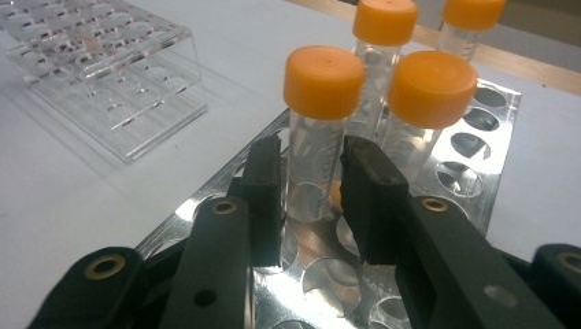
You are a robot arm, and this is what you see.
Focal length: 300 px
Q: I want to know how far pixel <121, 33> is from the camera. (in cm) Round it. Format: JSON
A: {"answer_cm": 20}
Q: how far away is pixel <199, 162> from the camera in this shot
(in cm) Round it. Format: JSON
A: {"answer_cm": 22}
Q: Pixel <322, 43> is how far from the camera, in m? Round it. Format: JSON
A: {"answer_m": 0.35}
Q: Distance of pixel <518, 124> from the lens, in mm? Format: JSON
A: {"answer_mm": 265}
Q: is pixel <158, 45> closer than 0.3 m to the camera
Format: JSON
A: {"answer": true}
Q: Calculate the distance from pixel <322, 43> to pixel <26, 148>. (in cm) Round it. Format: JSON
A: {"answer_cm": 30}
